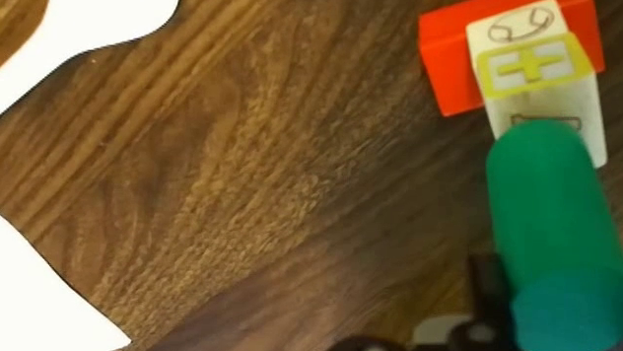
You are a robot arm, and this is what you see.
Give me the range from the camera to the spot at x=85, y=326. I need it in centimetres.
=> 38.4 centimetres or so.
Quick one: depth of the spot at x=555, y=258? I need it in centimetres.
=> Close to 14.5 centimetres.
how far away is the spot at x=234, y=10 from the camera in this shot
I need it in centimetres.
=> Somewhere near 27.8 centimetres.
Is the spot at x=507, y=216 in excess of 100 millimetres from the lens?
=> Yes
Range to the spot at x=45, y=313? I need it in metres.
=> 0.380 metres from the camera.
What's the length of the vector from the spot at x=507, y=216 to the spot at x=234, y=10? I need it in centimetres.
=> Around 15.2 centimetres, point to point.
